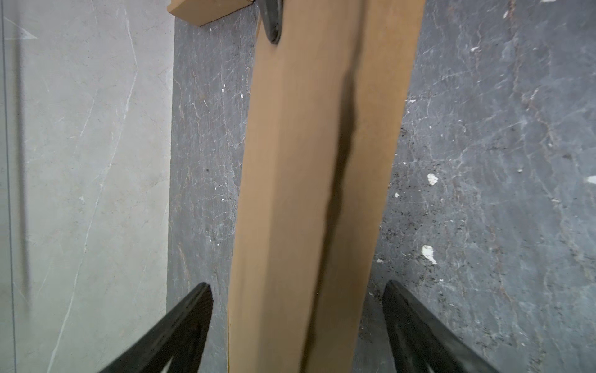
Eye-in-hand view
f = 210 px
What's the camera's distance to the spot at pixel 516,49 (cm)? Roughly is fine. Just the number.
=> 13
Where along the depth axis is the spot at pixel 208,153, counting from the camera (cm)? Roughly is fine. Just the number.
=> 36
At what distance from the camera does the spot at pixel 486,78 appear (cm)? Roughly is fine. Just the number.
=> 13
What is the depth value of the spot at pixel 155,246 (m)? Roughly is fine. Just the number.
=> 0.50
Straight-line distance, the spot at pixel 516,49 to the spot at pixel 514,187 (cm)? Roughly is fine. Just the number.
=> 8
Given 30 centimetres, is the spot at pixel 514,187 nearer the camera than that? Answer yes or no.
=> yes
